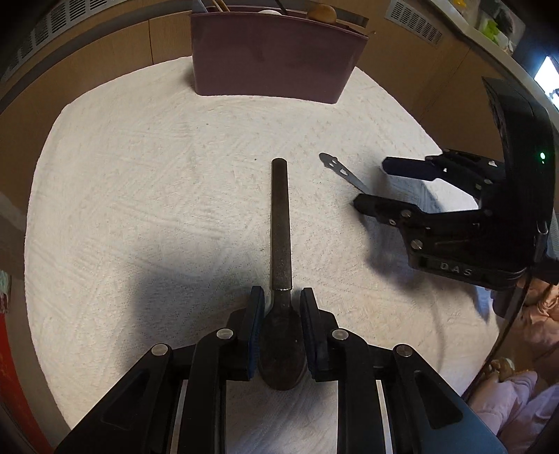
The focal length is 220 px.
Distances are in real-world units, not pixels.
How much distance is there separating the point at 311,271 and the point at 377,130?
7.97 inches

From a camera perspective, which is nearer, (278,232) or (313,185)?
(278,232)

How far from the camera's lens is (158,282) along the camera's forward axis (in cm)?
11.8

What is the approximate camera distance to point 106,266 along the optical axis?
11.2 cm

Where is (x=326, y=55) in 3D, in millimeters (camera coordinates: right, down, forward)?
(49, -190, 164)

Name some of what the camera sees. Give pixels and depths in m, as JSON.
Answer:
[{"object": "white textured cloth", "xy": [139, 192], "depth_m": 0.138}, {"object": "maroon utensil holder", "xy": [275, 56], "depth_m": 0.163}, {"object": "dark spoon", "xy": [280, 244], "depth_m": 0.138}]

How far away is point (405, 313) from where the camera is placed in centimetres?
13.8

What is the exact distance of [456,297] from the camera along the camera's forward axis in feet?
0.497

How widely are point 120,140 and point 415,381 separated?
0.880 feet

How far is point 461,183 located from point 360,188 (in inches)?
3.74

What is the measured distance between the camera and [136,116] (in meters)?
0.170

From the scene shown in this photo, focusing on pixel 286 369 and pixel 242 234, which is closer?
pixel 286 369

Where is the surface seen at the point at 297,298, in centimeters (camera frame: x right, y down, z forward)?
(1.1, 3.9, 13.0)

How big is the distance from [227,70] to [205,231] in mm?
175

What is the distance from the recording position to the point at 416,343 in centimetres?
12.9

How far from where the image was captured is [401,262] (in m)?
0.154

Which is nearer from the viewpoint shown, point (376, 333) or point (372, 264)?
point (376, 333)

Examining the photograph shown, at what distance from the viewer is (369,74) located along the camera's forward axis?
1.398 feet
